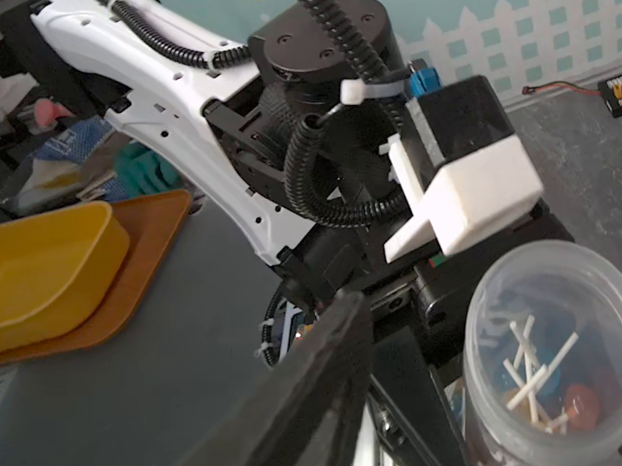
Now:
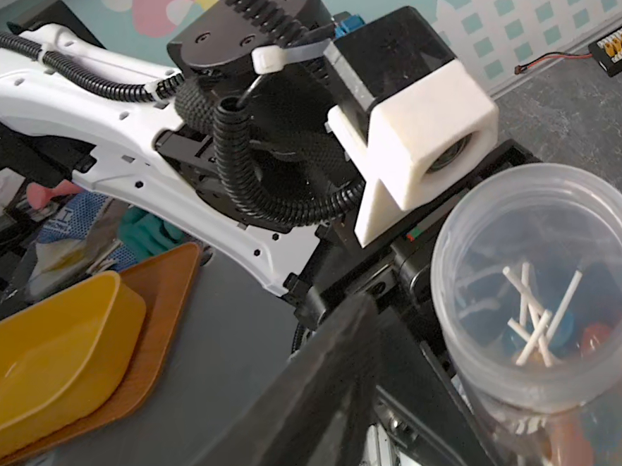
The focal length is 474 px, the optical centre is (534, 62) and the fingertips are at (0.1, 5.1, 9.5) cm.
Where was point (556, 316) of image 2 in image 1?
[548, 371]
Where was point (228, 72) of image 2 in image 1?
[305, 79]
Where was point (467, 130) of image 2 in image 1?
[516, 203]
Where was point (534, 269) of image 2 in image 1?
[535, 322]
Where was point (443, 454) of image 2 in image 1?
[427, 461]
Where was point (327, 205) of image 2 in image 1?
[360, 211]
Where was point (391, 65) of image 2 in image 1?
[461, 129]
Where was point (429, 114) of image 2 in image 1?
[487, 183]
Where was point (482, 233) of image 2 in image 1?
[506, 289]
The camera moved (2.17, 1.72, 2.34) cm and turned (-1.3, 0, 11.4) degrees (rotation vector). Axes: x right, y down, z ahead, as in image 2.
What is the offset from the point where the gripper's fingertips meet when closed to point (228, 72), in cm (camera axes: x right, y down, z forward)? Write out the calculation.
Same point in image 1: (305, 79)
Lens distortion: small
With the camera's turn undone = (305, 79) rotated by (1.3, 0, -11.4) degrees = (312, 113)
Parallax in x = 312 - 228 = 84 px
Pixels from centre = 312 - 534 = -222 px
Depth = (focal length * move right - pixels from centre * move ahead) / parallax = (474 * 2.17 - (-222) * 2.34) / 84 = (1028.58 - (-519.48)) / 84 = 1548.06 / 84 = 18.4 cm
Right of the camera = (x - centre x) * depth / focal length = (228 - 534) * 18.4 / 474 = -11.9 cm
Down from the camera = (y - centre y) * depth / focal length = (72 - 62) * 18.4 / 474 = 0.4 cm
Offset = (right, down, depth) - fingertips = (-11.9, 0.4, 18.4) - (0.1, 5.1, 9.5) = (-12.0, -4.7, 8.9) cm
Between the fingers? no
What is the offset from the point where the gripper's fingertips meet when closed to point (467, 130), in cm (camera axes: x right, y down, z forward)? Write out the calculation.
Same point in image 1: (516, 203)
Lens distortion: small
With the camera's turn undone = (516, 203) rotated by (1.3, 0, -11.4) degrees = (543, 192)
Parallax in x = 543 - 467 = 76 px
Pixels from centre = 543 - 534 = 9 px
Depth = (focal length * move right - pixels from centre * move ahead) / parallax = (474 * 2.17 - 9 * 2.34) / 76 = (1028.58 - 21.06) / 76 = 1007.52 / 76 = 13.3 cm
Right of the camera = (x - centre x) * depth / focal length = (467 - 534) * 13.3 / 474 = -1.9 cm
Down from the camera = (y - centre y) * depth / focal length = (130 - 62) * 13.3 / 474 = 1.9 cm
Offset = (right, down, depth) - fingertips = (-1.9, 1.9, 13.3) - (0.1, 5.1, 9.5) = (-2.0, -3.2, 3.8) cm
Between the fingers? no
